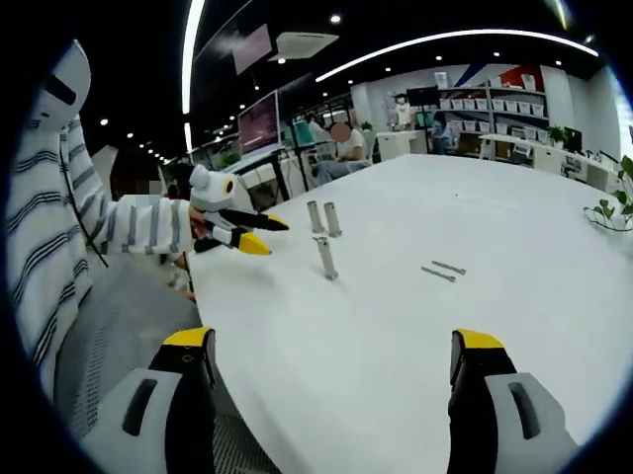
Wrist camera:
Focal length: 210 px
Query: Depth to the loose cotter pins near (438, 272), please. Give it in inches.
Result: 10.0 inches
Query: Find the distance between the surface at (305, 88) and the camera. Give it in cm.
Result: 158.7 centimetres
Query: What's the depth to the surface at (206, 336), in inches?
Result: 3.5 inches
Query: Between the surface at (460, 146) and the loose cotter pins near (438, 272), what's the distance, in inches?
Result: 203.0 inches
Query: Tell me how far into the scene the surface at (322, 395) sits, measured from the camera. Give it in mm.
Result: 150 millimetres
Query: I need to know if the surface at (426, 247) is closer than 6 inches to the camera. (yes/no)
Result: no
